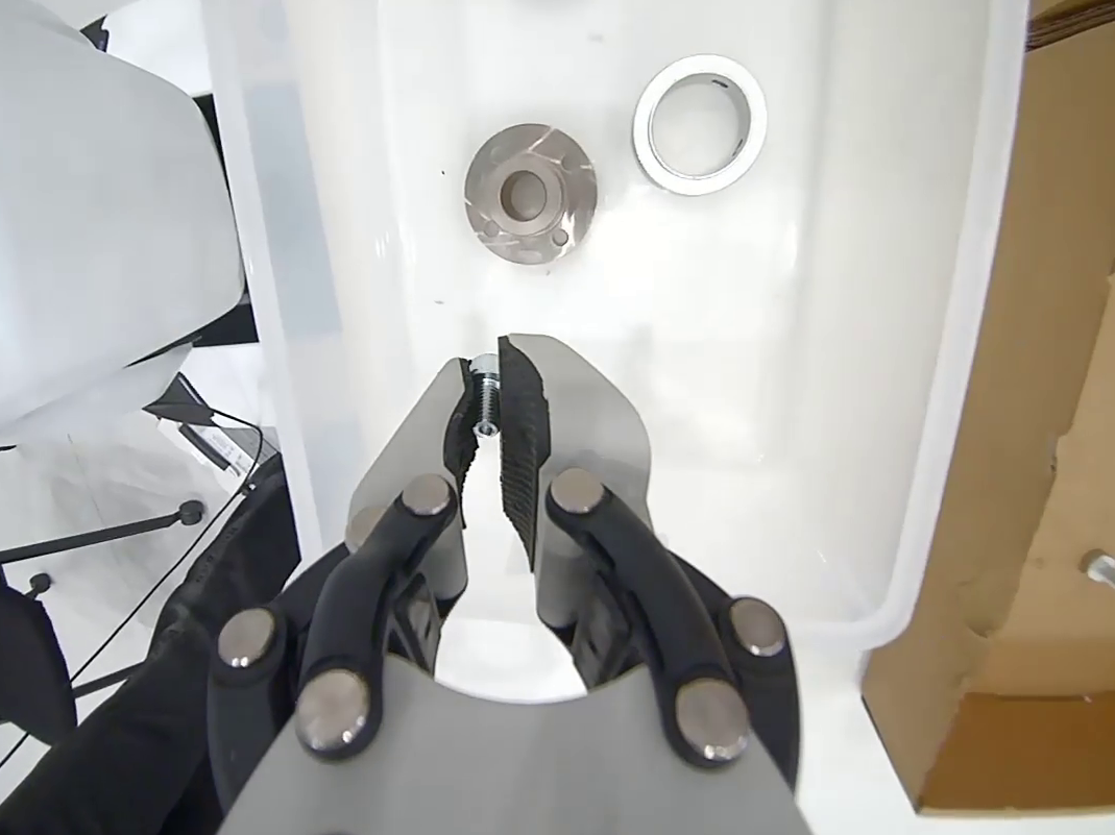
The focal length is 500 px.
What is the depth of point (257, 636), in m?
0.07
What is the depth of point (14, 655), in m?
1.00
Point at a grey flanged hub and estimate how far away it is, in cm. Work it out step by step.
Pixel: (529, 194)
Endpoints: (530, 124), (530, 264)
Apparent size = 264 - 124 = 140 px
True size ≈ 5.5 cm
Distance from the camera = focal length × true size / apparent size = 500 × 5.5 / 140 = 19.6 cm
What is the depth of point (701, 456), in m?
0.24
